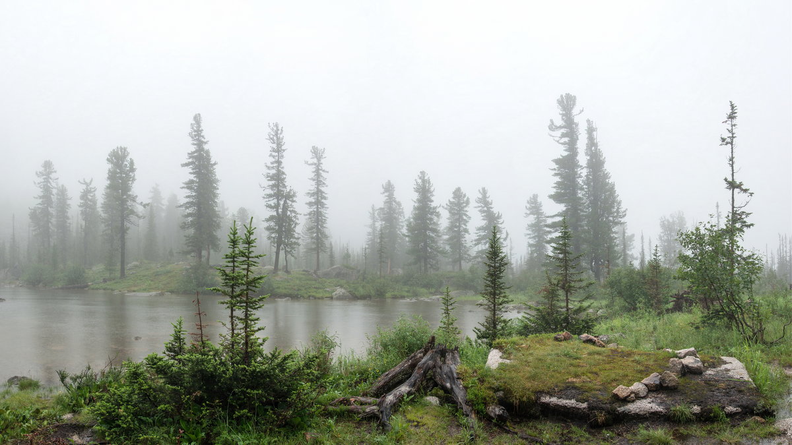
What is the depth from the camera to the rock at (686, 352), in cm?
604.3
